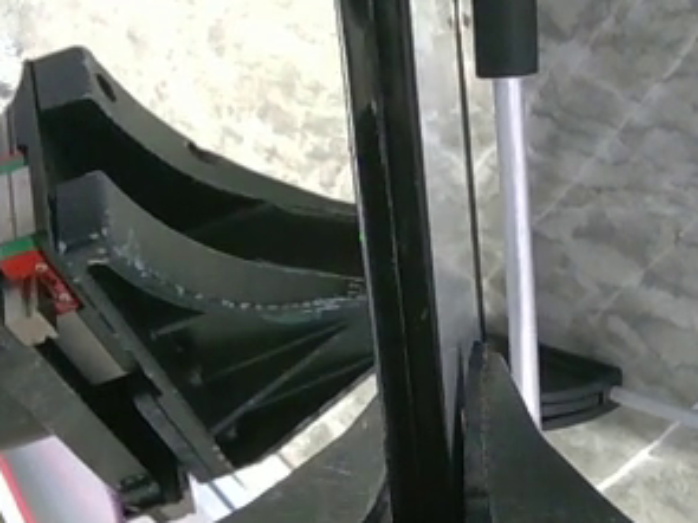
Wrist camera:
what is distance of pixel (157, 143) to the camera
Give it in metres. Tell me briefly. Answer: Along the camera's viewing axis, pixel (157, 143) is 0.232 metres out.
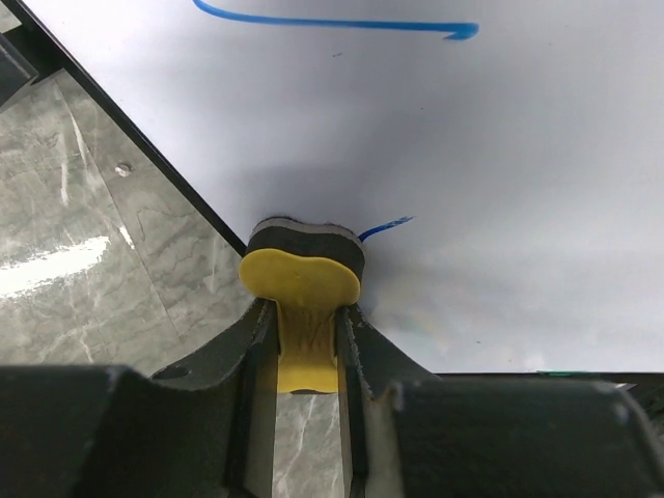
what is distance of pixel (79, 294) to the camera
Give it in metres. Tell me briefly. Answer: Along the camera's viewing axis, pixel (79, 294) is 0.155 metres out.
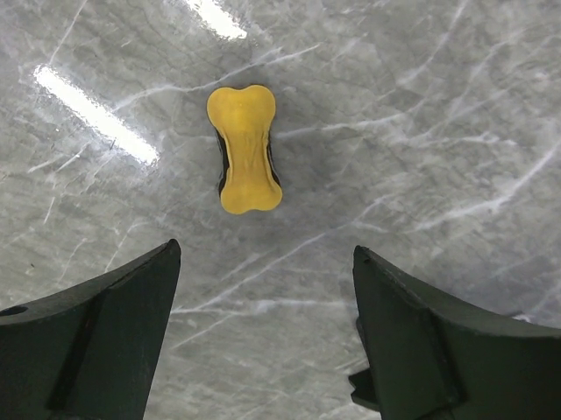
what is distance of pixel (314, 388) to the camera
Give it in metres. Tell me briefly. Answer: Along the camera's viewing axis, pixel (314, 388) is 0.311 metres out.
